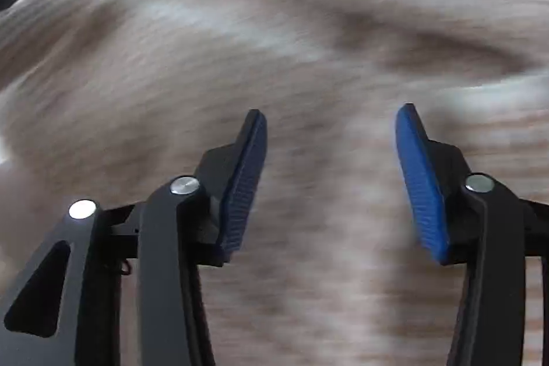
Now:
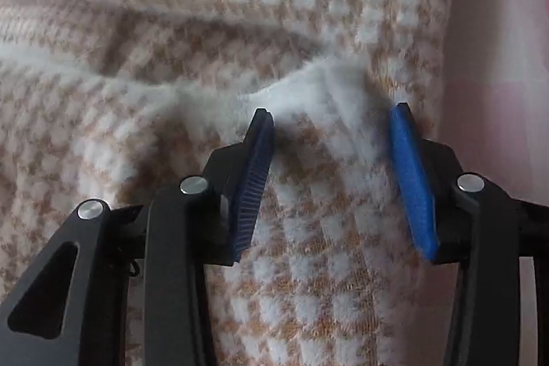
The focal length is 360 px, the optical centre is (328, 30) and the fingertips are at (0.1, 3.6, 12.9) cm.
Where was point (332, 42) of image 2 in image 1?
[545, 64]
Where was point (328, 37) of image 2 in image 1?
[541, 59]
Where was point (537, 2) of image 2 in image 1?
out of view
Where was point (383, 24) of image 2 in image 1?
out of view
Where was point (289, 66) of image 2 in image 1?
[503, 77]
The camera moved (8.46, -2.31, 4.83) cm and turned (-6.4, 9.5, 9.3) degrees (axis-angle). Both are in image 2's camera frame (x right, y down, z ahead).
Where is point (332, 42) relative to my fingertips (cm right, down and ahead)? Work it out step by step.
In image 1: (545, 64)
Lens distortion: too large to triangulate
Estimated depth ≈ 13.6 cm
Right of the camera = (x - centre x) * depth / focal length = (332 - 328) * 13.6 / 360 = 0.2 cm
Down from the camera = (y - centre y) * depth / focal length = (42 - 30) * 13.6 / 360 = 0.5 cm
From the fingertips = (right, down, depth) - fingertips = (0.2, 0.5, 13.6) - (0.1, 3.6, 12.9) = (0.1, -3.1, 0.7) cm
Between the fingers? no
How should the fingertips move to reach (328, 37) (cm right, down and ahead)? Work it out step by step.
In image 1: (541, 59)
Lens distortion: too large to triangulate
Estimated depth ≈ 13.7 cm
Right of the camera = (x - centre x) * depth / focal length = (328 - 328) * 13.7 / 360 = 0.0 cm
Down from the camera = (y - centre y) * depth / focal length = (37 - 30) * 13.7 / 360 = 0.3 cm
From the fingertips = (right, down, depth) - fingertips = (0.0, 0.3, 13.7) - (0.1, 3.6, 12.9) = (-0.1, -3.3, 0.8) cm
Between the fingers? no
